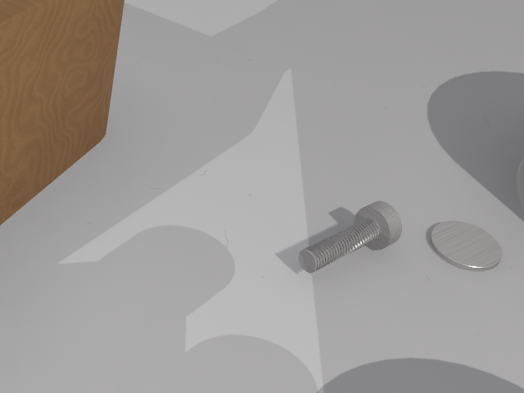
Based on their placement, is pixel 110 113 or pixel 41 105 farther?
pixel 110 113

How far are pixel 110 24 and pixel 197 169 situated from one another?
2.39 inches

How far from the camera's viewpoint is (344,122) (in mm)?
424

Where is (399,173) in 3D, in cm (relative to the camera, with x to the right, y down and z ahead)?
(5.1, -0.9, 40.2)

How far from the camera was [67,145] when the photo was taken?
35.5 centimetres

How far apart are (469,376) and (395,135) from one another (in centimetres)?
13.1

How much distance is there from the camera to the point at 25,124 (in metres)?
0.32

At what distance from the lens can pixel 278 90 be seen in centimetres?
43.4

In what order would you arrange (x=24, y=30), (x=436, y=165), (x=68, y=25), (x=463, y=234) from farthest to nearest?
(x=436, y=165), (x=463, y=234), (x=68, y=25), (x=24, y=30)

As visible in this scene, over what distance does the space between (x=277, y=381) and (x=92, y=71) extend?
0.395ft

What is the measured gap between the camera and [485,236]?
377mm

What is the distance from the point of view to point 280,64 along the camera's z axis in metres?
0.45

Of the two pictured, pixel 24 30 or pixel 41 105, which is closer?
pixel 24 30

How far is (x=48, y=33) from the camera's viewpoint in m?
0.31

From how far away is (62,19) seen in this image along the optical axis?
1.037ft

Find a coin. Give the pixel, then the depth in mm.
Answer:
(465,246), 369 mm

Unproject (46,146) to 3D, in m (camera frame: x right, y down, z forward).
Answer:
(-0.068, -0.016, 0.340)
